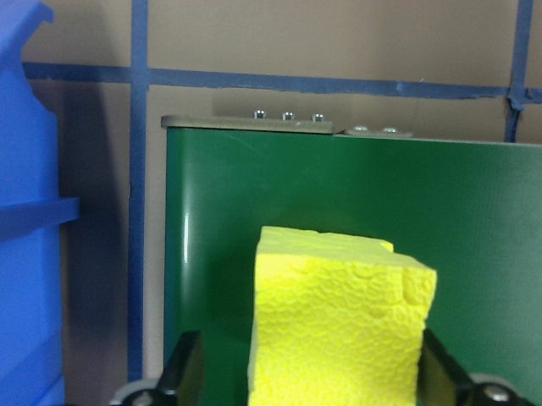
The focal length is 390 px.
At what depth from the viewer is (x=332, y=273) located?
0.130 meters

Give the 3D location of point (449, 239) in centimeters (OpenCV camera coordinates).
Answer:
(8.5, 1.8, 19.0)

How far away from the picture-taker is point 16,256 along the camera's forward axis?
19.0 centimetres

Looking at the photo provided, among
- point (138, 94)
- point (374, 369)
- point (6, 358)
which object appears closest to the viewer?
point (374, 369)

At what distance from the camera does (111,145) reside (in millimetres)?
246

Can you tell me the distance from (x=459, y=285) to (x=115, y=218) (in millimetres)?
204

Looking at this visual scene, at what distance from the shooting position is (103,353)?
0.259 m

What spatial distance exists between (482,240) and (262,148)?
0.116 m

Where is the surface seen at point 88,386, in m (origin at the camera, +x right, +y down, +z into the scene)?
(-0.124, 0.123, 0.261)

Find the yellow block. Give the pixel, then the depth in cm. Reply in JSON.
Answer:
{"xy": [339, 330], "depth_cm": 13.2}

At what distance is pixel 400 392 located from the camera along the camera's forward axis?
0.434 feet

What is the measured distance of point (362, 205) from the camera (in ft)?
0.612

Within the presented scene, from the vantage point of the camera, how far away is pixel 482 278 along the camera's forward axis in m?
0.193

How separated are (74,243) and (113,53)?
0.400 ft

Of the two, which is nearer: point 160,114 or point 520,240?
point 520,240

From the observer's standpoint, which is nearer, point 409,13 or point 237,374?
point 237,374

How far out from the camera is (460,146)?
0.186m

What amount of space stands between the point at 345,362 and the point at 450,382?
0.035 meters
